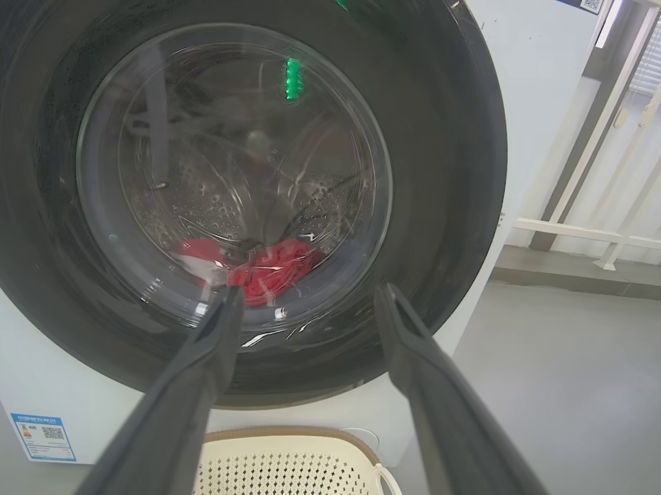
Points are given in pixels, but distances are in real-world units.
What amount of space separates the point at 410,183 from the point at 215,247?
26.2 cm

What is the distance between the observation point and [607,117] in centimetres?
125.9

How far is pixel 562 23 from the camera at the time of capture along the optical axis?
0.927 feet

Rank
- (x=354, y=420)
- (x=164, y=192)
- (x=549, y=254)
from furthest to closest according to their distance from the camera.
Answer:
1. (x=549, y=254)
2. (x=354, y=420)
3. (x=164, y=192)

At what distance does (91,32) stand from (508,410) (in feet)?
3.123

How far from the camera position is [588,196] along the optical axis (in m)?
1.415

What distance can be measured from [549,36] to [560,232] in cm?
145.2

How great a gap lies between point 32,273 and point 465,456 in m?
0.381

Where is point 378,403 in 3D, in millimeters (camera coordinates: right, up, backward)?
(68, -221, -479)

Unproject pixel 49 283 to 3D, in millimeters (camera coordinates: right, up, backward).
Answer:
(-269, -35, -298)

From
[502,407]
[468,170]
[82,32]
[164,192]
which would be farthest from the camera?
[502,407]

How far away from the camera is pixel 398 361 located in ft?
0.263

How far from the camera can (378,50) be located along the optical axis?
24.8 centimetres

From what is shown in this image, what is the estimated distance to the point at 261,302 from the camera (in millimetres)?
412

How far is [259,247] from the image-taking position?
43.6cm

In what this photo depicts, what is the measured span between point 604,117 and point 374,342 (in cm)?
145.7

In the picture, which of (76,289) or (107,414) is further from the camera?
(107,414)

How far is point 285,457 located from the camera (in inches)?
18.86

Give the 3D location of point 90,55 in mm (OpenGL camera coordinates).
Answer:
(-178, 144, -228)

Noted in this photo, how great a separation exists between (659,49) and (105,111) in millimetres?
1738

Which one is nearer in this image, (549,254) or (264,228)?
(264,228)

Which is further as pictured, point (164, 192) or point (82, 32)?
point (164, 192)

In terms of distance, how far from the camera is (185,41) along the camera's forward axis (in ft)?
0.842
